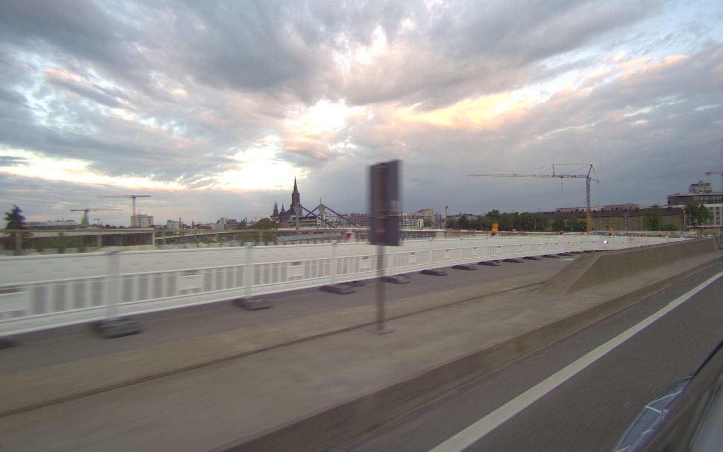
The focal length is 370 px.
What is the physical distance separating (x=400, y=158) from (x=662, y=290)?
7.65 meters

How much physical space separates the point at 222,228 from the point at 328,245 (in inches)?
339

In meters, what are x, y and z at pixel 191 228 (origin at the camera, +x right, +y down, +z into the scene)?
(-6.41, 0.26, 14.55)

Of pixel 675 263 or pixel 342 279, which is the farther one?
pixel 675 263

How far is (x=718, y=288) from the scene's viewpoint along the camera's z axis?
8268 mm

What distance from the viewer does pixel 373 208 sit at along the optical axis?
440 centimetres

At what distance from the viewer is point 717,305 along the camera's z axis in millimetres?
6744

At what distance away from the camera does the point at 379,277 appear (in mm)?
10429

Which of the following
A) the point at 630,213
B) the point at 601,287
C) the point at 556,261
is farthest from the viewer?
the point at 630,213

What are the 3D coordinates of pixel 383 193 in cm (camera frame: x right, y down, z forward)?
(31, -31, 429)

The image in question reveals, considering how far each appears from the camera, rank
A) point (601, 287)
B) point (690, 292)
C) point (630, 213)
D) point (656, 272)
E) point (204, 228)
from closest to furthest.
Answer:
1. point (601, 287)
2. point (690, 292)
3. point (656, 272)
4. point (204, 228)
5. point (630, 213)

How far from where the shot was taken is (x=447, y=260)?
1260cm

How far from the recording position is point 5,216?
30.8m

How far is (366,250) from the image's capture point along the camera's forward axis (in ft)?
30.5

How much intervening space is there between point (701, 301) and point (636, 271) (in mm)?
2342

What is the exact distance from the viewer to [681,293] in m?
7.80

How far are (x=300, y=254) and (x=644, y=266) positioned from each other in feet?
28.7

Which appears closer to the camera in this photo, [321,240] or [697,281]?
[321,240]

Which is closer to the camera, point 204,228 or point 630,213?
point 204,228

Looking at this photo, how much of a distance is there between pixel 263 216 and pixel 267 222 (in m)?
2.15

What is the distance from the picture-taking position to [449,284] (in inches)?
367

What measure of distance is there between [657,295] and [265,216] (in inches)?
2394

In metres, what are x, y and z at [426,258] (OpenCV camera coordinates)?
(2.12, 1.09, 11.43)
